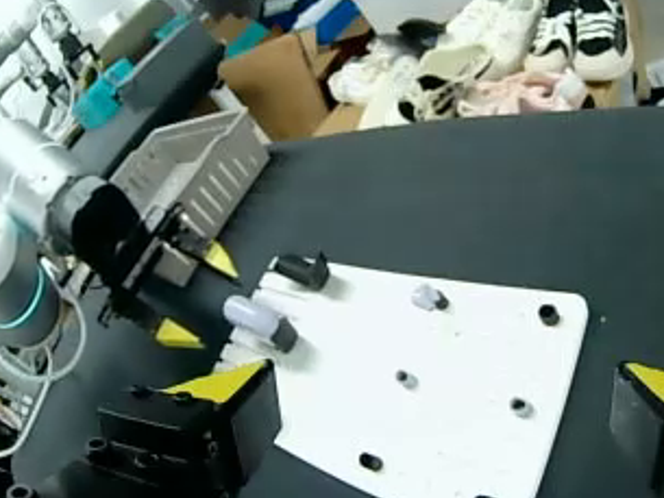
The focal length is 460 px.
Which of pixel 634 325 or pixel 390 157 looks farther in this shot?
pixel 390 157

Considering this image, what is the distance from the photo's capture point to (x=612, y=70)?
2.119 feet

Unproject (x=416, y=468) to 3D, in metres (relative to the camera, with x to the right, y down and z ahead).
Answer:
(0.044, 0.134, 0.253)

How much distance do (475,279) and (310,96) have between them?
4.754 ft

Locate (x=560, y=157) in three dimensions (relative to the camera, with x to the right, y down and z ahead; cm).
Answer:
(18.3, -7.3, 33.3)

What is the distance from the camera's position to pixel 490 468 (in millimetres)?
226

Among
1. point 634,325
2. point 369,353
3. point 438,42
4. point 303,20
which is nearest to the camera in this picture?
point 634,325

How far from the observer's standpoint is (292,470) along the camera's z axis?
12.32 inches

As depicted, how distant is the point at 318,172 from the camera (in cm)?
52.9

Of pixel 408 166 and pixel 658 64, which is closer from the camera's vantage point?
pixel 408 166

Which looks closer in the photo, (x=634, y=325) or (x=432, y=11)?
(x=634, y=325)

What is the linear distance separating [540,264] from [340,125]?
85.4 centimetres

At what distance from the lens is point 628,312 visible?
233 mm

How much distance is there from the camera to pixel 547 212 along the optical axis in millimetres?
311

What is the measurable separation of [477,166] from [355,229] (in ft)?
0.414

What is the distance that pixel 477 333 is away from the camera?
282 millimetres

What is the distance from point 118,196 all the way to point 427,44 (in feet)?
2.716

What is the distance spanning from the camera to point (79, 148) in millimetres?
2022

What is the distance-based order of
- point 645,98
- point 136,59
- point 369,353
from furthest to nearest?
point 136,59
point 645,98
point 369,353

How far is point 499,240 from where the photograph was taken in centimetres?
32.5

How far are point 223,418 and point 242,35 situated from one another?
3330mm

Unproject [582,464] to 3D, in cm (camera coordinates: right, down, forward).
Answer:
(12.6, 12.2, 20.3)

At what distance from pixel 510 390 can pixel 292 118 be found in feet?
5.219
